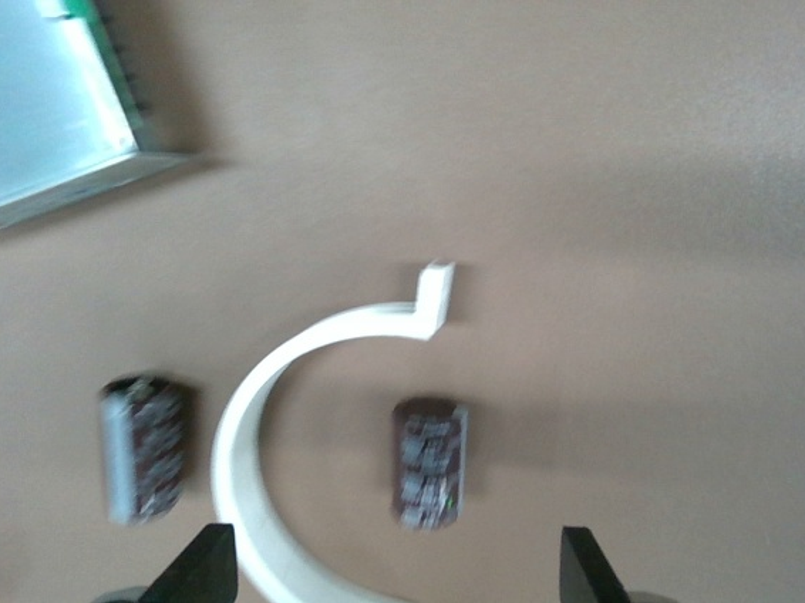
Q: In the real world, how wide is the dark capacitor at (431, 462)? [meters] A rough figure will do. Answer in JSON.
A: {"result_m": 0.03}
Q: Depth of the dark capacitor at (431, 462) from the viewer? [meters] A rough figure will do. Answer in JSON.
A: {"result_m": 0.22}
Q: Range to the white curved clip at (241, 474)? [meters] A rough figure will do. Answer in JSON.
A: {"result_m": 0.25}
